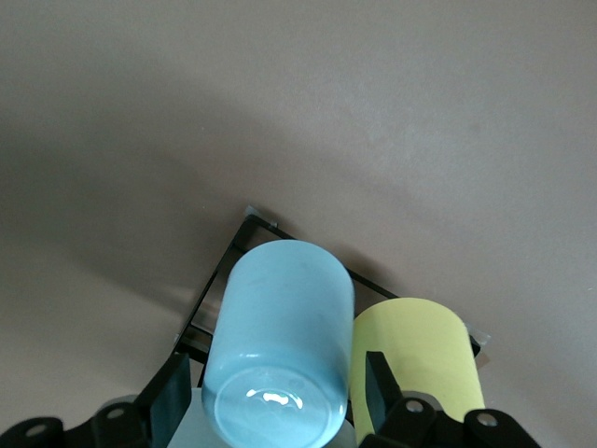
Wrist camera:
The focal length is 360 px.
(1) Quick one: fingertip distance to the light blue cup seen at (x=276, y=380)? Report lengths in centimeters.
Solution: Something like 2.3 cm.
